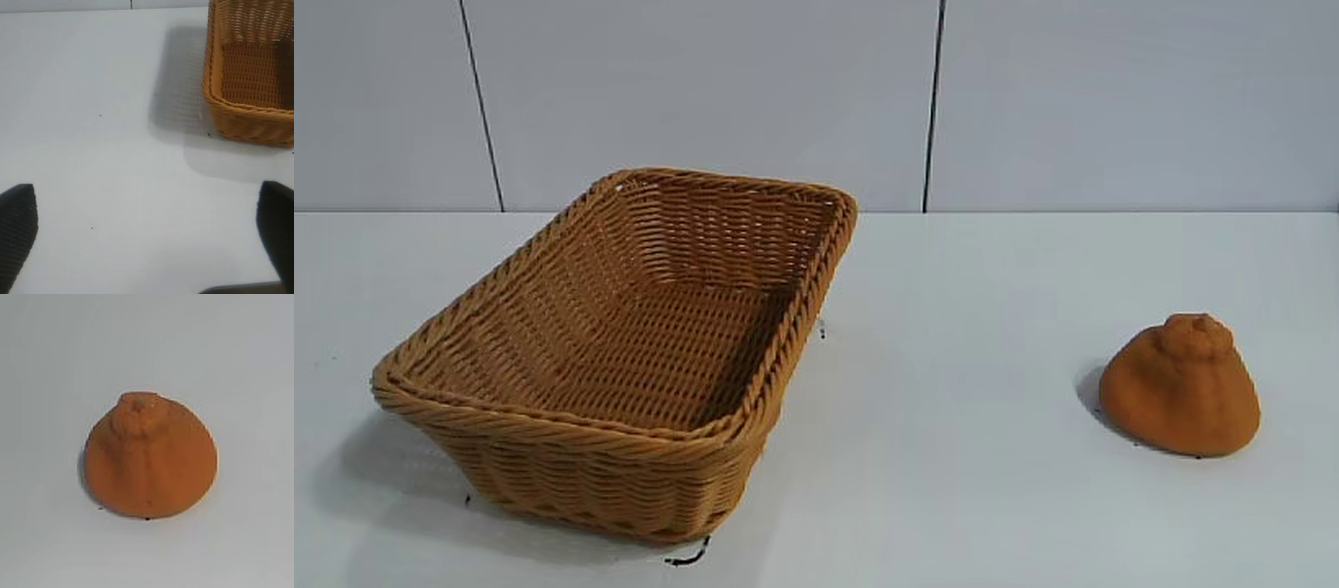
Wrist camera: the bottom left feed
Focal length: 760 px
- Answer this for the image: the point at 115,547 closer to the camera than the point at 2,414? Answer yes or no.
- yes
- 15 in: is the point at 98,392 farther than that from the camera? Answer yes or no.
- yes
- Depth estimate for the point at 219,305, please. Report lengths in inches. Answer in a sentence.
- Seen from the camera, the point at 219,305 lies at a depth of 27.4 in.
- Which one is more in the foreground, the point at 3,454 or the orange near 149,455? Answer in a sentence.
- In the comparison between the point at 3,454 and the orange near 149,455, the closer to the camera is the orange near 149,455.
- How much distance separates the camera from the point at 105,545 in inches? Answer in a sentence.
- The distance between the lens and the point at 105,545 is 19.8 in.
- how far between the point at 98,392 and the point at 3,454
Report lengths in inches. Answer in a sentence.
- Between the point at 98,392 and the point at 3,454, the distance is 3.8 in.
